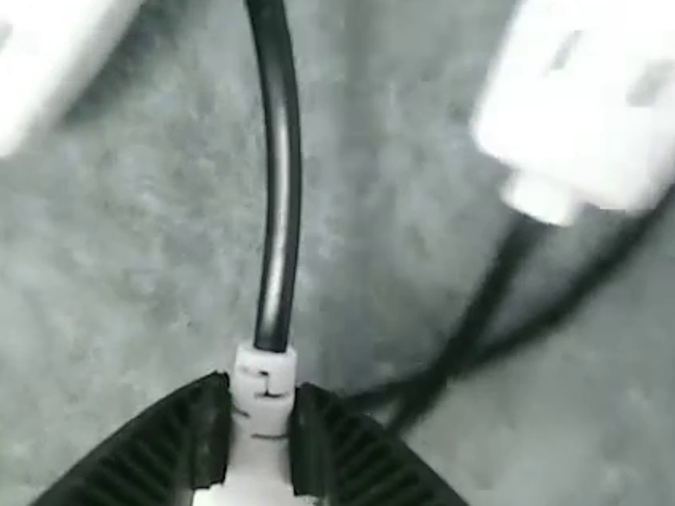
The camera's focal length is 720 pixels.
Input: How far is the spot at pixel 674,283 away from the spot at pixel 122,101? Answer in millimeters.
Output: roughly 116 mm
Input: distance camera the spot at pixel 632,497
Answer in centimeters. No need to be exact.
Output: roughly 17 cm
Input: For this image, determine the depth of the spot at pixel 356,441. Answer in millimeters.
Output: roughly 113 mm
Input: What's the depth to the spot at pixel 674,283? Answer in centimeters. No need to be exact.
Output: roughly 15 cm
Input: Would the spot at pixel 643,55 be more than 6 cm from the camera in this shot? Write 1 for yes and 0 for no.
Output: 1
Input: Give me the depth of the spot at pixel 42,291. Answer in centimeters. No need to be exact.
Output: roughly 14 cm
